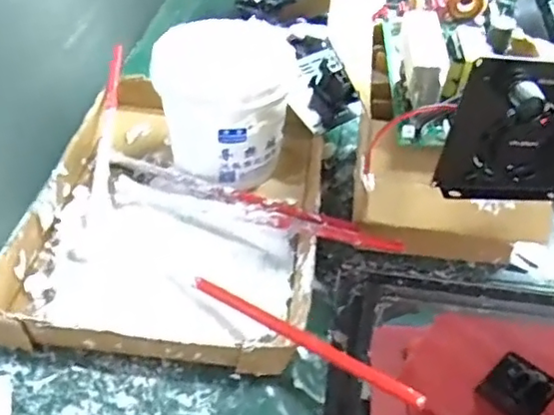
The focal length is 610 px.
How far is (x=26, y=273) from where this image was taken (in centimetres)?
51.1

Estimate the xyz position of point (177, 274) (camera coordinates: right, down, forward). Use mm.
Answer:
(-83, 56, 511)

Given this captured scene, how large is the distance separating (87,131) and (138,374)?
0.26 metres

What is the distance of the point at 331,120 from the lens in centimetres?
62.9

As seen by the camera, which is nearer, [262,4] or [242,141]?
[242,141]

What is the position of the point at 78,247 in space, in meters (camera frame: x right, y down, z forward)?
(-0.169, 0.035, 0.530)

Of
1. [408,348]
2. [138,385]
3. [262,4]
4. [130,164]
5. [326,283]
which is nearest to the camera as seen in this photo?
[138,385]

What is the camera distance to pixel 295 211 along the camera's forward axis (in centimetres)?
52.3

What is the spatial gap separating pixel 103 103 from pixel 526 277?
1.441 feet

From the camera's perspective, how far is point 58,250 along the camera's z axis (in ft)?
1.73

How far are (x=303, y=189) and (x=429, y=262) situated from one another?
14.3 centimetres

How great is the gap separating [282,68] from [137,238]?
199 mm

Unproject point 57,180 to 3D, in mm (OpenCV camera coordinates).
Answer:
(-196, -25, 557)

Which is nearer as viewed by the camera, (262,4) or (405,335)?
(262,4)

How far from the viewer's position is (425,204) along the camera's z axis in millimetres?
430

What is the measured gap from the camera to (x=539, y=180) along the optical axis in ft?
1.25

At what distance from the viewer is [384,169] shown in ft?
1.43

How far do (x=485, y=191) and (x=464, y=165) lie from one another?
0.086ft

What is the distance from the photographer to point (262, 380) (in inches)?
17.88

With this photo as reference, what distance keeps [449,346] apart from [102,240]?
2.133ft

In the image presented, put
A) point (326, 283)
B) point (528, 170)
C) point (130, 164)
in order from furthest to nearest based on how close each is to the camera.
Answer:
point (130, 164) > point (326, 283) > point (528, 170)

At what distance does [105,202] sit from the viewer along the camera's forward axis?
568 mm
